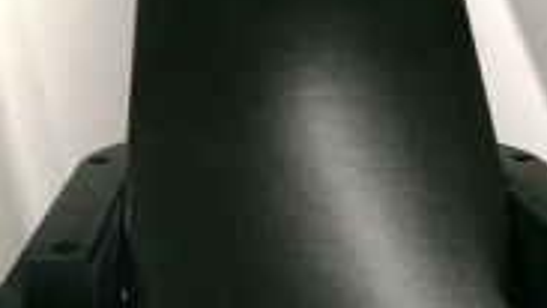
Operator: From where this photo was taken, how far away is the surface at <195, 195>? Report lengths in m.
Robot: 0.083 metres, roughly.
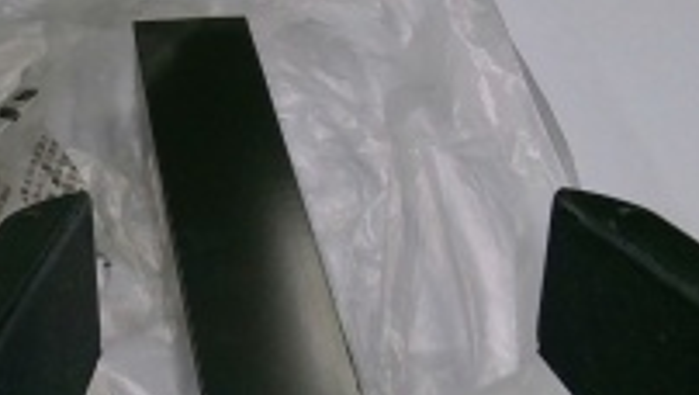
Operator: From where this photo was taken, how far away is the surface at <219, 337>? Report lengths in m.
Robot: 0.224 metres, roughly.
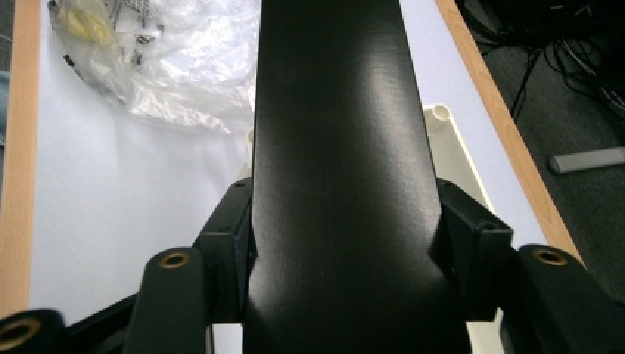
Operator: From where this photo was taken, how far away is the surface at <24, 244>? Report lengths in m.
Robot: 0.268 metres, roughly.
